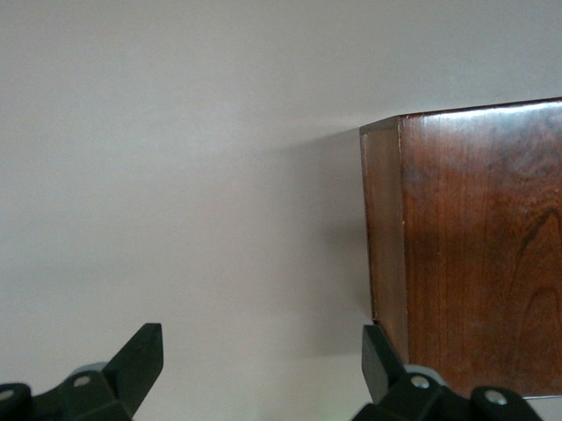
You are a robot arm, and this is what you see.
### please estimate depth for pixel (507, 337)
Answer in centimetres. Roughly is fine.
Maybe 39 centimetres.

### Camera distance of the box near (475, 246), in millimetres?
Close to 372 millimetres.

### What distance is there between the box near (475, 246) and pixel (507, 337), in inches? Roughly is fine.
I'd say 5 inches.

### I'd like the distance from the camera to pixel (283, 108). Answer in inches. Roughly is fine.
About 22 inches from the camera.

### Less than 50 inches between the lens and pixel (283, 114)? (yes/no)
yes

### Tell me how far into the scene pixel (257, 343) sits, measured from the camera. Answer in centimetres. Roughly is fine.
About 64 centimetres from the camera.

